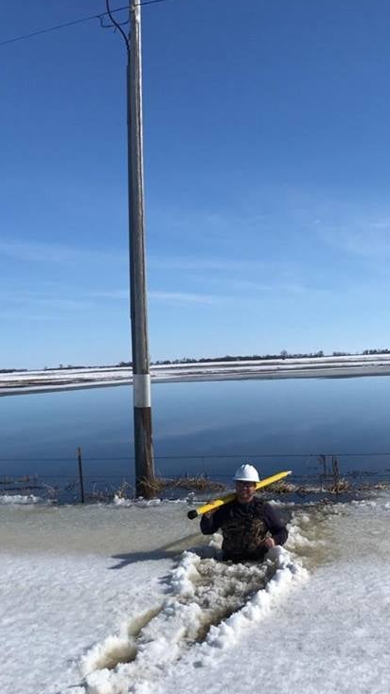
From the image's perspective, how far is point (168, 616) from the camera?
4965 mm

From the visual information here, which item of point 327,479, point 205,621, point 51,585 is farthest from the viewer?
point 327,479

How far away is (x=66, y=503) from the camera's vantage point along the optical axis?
33.7 feet

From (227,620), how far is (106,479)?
8.85 metres

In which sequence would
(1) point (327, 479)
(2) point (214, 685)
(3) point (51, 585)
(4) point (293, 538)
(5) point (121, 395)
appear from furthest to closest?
(5) point (121, 395)
(1) point (327, 479)
(4) point (293, 538)
(3) point (51, 585)
(2) point (214, 685)

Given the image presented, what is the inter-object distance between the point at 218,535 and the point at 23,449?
12751 millimetres

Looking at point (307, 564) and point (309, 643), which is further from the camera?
point (307, 564)

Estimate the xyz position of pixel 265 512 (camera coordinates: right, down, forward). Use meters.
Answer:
(0.67, 1.58, 6.49)

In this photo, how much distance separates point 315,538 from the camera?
288 inches

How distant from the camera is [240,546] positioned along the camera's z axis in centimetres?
640

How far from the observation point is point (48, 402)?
125ft

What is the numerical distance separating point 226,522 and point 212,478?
21.9 ft

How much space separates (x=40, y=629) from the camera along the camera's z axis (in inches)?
193

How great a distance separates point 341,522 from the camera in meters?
8.06

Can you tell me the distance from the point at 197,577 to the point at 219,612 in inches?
35.6

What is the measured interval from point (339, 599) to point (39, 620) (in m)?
2.29

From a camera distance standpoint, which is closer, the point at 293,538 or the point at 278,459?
the point at 293,538

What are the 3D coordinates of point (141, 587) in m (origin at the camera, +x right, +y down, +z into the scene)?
(-0.45, 2.03, 5.76)

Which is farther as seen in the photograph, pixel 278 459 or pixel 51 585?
pixel 278 459

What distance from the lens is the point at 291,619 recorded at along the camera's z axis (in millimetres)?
4897

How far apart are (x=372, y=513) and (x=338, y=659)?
4.55 meters

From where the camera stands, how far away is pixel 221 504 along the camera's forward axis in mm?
6619

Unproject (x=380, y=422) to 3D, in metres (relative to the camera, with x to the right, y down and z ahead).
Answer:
(5.84, 2.41, 21.60)
